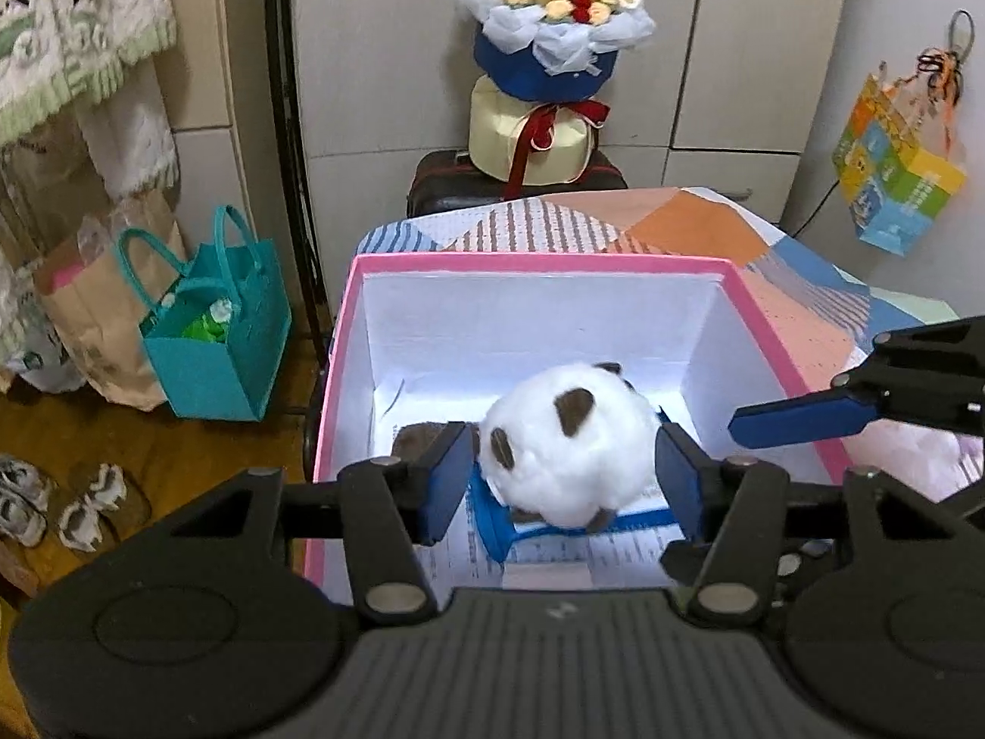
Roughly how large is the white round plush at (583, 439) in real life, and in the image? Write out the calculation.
Actual size ~ 8.0 cm
Opposite edges: (490, 486), (651, 406)
Size in pixels = sqrt((651 - 490)**2 + (486 - 406)**2) = 180 px
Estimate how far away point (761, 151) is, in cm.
114.4
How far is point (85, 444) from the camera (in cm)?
89.8
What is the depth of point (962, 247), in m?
0.74
